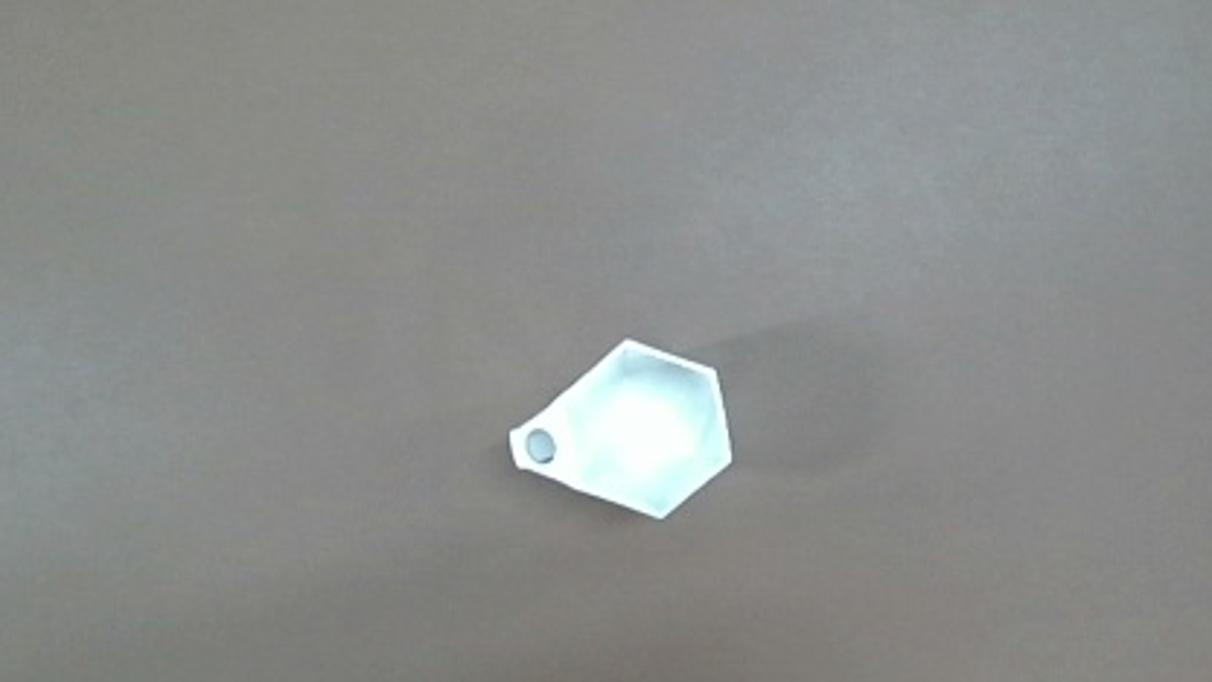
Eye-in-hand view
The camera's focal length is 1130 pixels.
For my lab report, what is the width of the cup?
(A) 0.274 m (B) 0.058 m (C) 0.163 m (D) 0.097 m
D
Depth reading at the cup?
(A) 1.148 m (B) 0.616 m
B
